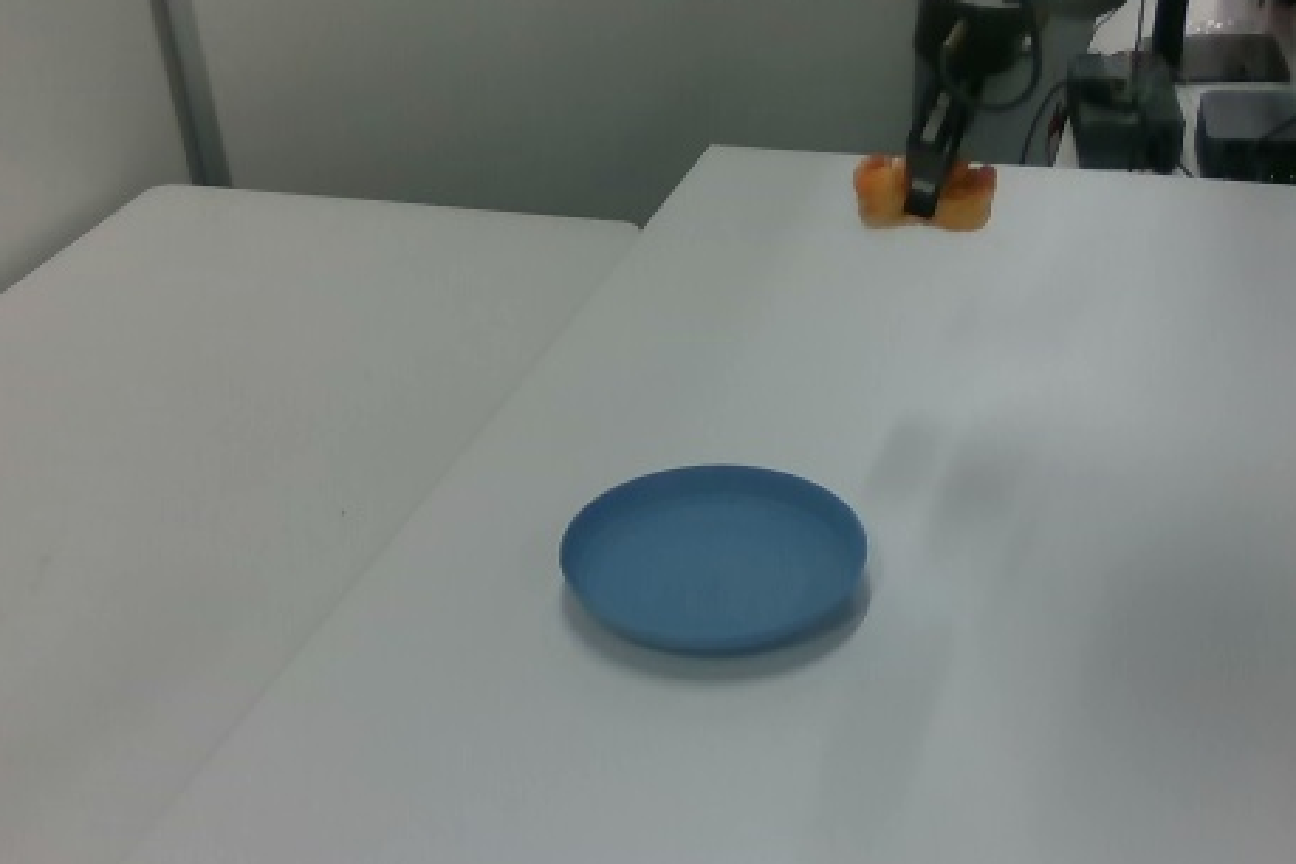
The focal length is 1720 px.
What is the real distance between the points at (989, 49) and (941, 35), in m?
0.034
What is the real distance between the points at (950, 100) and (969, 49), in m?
0.040
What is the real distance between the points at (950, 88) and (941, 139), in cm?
3.5
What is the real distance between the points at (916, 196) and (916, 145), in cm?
7.8
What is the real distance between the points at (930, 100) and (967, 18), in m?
0.058
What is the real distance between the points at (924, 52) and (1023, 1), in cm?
8.2
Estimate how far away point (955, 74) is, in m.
1.175
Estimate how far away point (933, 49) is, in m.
1.173
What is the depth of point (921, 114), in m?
1.224
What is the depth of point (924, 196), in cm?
126.7
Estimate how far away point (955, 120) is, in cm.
121.0
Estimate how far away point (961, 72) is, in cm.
117.2
